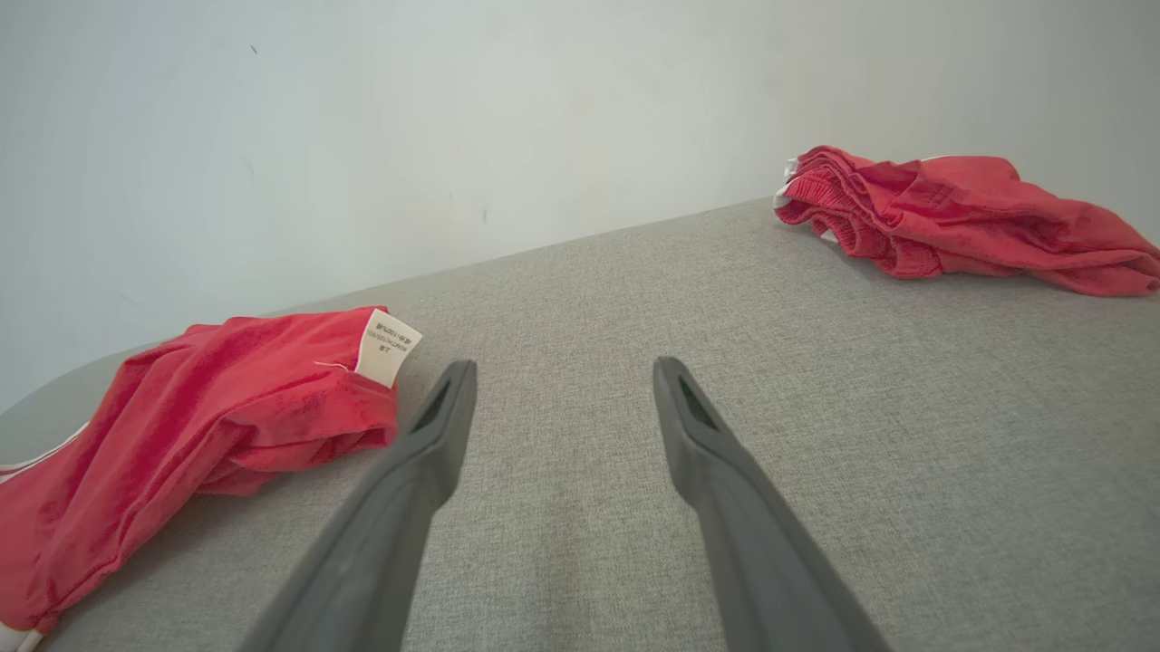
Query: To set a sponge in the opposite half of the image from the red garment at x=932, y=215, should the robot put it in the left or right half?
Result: Left
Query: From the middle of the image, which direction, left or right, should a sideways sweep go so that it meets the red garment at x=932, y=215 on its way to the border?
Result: Right
